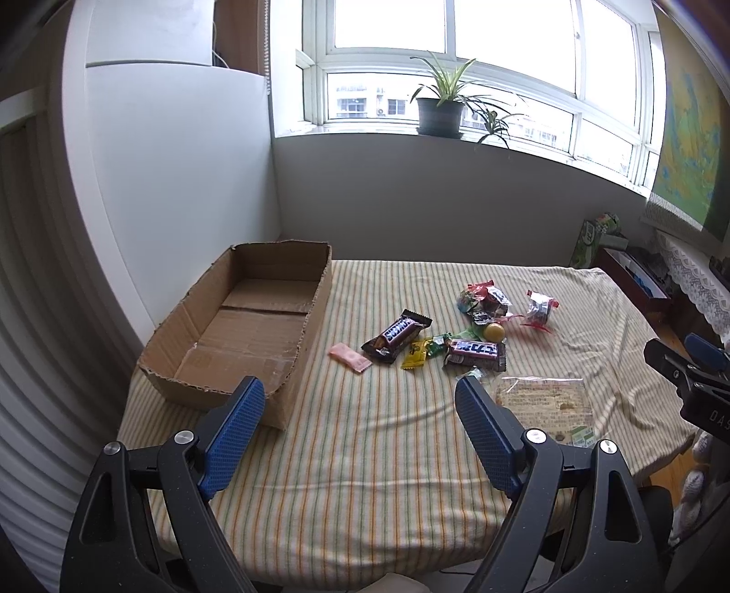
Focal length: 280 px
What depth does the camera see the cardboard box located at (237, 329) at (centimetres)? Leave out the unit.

33.9

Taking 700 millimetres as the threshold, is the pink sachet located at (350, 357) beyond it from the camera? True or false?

false

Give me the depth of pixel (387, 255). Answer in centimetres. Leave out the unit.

92.0

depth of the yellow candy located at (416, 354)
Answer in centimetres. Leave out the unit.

29.9

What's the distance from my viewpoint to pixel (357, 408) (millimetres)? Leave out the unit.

256

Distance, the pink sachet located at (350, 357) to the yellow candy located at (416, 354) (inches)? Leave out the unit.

2.9

